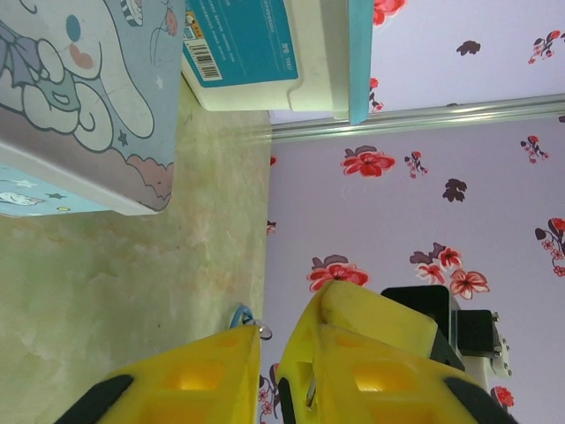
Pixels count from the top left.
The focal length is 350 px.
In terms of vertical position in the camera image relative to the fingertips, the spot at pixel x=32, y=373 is further down.
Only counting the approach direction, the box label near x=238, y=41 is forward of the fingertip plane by 264 millimetres.
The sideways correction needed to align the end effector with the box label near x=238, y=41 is 44 millimetres left.
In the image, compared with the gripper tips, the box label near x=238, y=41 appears higher.
